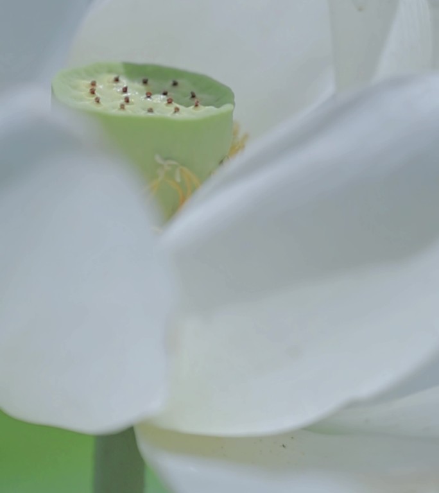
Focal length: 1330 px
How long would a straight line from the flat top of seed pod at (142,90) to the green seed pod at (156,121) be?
approximately 1.2 inches
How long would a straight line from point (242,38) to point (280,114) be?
approximately 0.8 inches
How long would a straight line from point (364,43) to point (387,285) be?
approximately 2.9 inches
